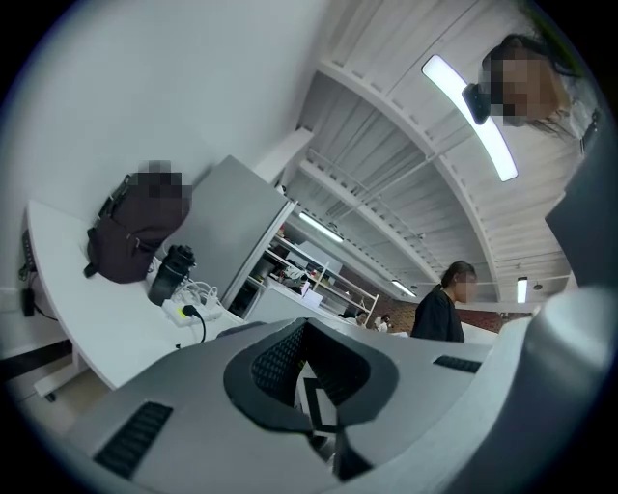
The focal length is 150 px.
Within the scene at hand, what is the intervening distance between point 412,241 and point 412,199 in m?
1.170

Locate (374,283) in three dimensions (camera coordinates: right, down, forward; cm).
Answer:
(221.4, 128.7, 450.7)

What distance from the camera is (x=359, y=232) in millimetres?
3532

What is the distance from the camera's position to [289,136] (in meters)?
1.664

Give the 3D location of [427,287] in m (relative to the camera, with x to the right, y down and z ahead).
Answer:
(3.507, 1.249, 3.478)

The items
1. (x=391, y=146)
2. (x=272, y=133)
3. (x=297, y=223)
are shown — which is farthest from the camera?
(x=297, y=223)

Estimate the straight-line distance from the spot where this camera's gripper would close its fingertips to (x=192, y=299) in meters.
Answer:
0.523

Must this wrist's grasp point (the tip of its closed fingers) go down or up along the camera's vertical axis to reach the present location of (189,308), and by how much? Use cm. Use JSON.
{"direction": "down", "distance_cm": 13.8}

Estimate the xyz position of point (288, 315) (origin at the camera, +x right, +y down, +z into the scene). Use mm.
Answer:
(-37, 138, 262)

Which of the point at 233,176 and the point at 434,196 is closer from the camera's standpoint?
the point at 233,176

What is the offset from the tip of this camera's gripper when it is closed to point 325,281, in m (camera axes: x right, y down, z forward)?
(0.479, 0.919, 3.652)

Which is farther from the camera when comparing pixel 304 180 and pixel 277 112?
pixel 304 180

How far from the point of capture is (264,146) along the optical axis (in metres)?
1.294

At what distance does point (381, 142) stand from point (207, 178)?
1893 mm

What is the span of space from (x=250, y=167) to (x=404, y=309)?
5.604 meters

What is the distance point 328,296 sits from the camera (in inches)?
175.02

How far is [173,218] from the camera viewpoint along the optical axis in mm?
390

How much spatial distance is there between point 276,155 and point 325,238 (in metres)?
3.068

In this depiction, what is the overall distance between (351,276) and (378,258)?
1040mm

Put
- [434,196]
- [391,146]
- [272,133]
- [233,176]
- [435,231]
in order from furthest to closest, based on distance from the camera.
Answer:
[435,231], [434,196], [391,146], [272,133], [233,176]

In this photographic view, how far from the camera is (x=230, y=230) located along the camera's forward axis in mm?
769

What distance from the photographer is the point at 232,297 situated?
757 millimetres

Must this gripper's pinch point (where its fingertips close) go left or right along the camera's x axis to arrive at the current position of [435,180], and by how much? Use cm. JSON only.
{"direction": "right", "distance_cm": 164.8}

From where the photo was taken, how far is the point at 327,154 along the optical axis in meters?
2.056

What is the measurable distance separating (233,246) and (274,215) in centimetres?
30.9

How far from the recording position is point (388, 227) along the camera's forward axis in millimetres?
2666

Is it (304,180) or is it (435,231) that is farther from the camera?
(304,180)
